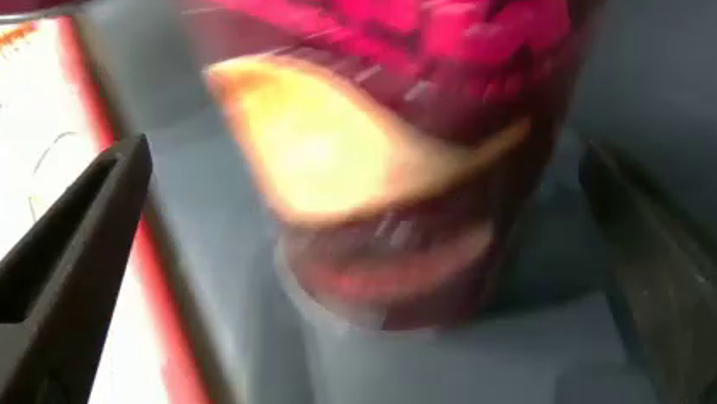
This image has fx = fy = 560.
From the viewpoint, pixel <266, 391> is farther than pixel <57, 338> by approximately 0.088m.
The actual distance between pixel <538, 343> and pixel <266, 391> is close to 0.082m.
Measured from the camera, the closer of pixel <392, 175> and pixel <101, 38> is pixel <392, 175>.
Between pixel <355, 96> and pixel <154, 243>, the nearer to the camera turns out to be pixel <355, 96>.
As the crow flies, pixel <101, 38> to pixel <355, 96> is 0.205m.
Looking through the camera, pixel <538, 343> is about 0.172m away.
Taking depth into account, pixel <392, 175> and pixel <57, 338> are 0.056m apart.
